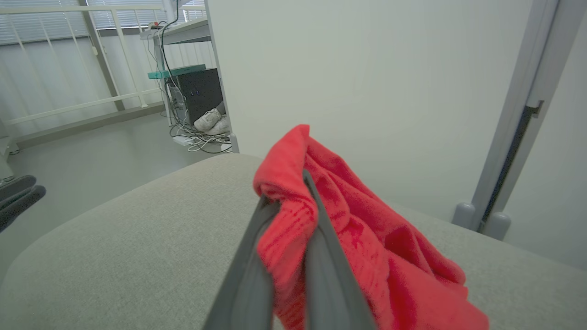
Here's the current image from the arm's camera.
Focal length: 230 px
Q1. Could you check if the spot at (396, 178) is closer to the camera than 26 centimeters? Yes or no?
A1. no

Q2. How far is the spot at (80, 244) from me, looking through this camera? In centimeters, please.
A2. 34.1

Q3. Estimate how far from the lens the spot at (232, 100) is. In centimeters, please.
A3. 102.1

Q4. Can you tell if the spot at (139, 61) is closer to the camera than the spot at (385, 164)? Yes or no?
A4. no

